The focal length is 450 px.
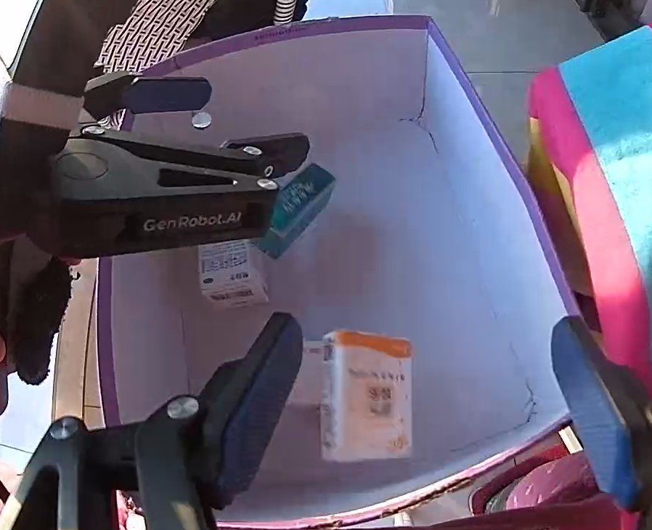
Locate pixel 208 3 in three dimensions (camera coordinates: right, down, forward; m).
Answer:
(-0.129, -0.248, 0.378)

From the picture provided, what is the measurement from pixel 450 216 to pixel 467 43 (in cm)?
101.3

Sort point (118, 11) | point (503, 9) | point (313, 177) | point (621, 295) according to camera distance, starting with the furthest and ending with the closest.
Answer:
point (503, 9), point (313, 177), point (621, 295), point (118, 11)

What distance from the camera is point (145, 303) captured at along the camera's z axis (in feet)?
0.866

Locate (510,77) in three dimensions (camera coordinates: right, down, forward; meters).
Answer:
(0.476, -0.494, 1.033)

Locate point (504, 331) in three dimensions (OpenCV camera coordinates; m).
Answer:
(0.123, 0.049, 0.295)

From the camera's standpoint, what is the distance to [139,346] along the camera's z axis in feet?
0.775

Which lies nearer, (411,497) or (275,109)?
(411,497)

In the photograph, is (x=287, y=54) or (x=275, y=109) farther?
(x=275, y=109)

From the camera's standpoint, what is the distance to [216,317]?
32.1cm

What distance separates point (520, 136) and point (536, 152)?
811 millimetres

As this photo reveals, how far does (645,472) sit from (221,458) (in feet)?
0.244

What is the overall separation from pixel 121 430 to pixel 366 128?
0.349 m

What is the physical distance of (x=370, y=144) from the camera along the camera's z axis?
1.239ft

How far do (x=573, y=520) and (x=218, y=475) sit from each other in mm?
198

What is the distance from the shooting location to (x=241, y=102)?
35.1 cm

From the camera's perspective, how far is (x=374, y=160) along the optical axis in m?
0.370

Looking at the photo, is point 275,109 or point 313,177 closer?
point 313,177

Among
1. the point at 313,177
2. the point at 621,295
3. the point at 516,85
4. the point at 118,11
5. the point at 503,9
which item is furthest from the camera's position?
the point at 503,9

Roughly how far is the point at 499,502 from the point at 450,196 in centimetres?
45.1

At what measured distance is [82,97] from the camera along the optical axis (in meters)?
0.096

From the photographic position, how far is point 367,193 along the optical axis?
35.8 centimetres

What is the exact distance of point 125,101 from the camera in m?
0.198
